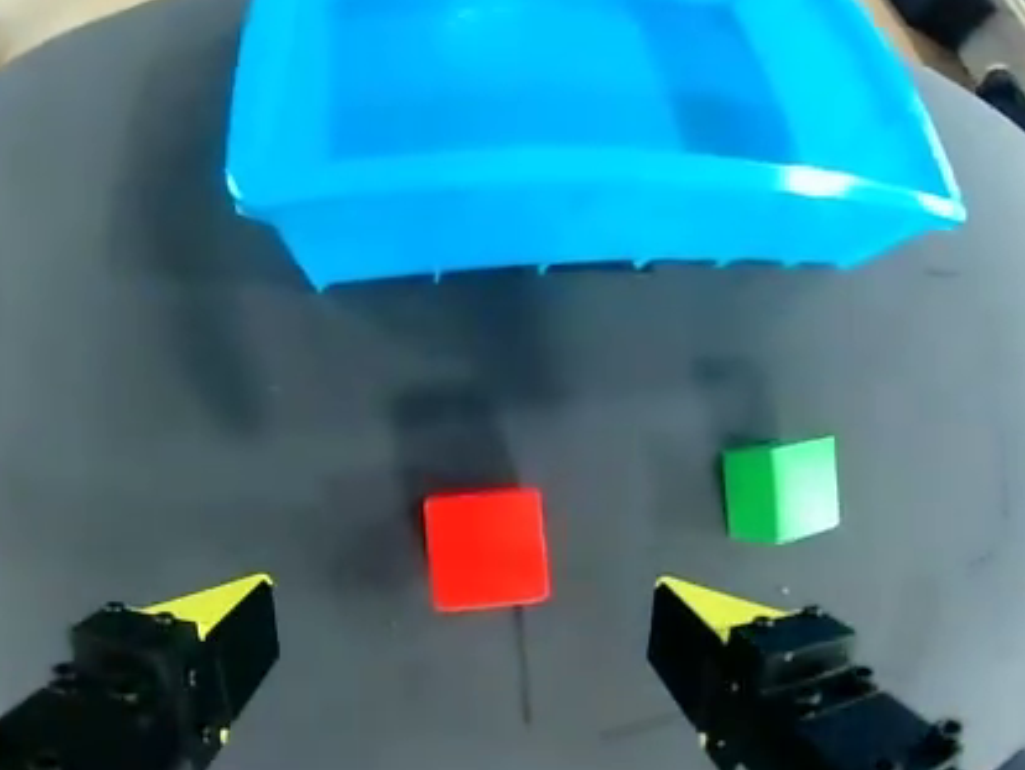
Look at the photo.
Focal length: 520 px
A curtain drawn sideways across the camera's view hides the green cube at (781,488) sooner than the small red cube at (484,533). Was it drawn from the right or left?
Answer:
Right
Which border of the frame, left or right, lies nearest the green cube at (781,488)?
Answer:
Right
